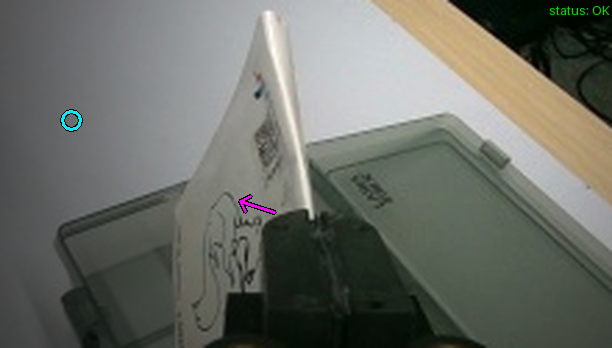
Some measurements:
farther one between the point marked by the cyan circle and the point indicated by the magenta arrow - The point marked by the cyan circle
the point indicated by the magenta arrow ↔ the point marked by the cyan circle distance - 26.9 cm
